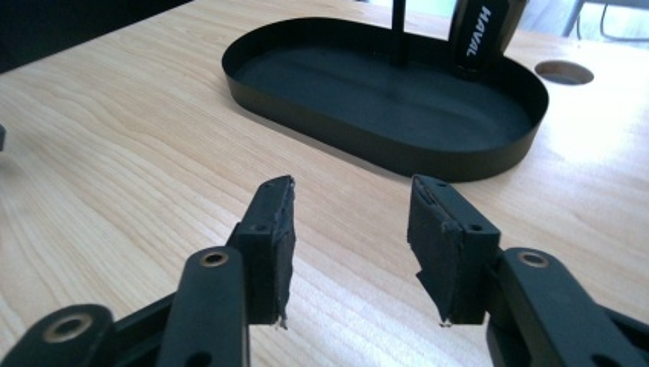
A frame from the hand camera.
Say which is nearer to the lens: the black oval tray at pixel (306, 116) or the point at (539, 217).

point at (539, 217)

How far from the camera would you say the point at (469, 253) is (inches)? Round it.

3

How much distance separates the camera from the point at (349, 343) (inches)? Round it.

6

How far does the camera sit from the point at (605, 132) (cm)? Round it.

26

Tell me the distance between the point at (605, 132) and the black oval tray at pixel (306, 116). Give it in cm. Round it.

23

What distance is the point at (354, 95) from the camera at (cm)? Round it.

31

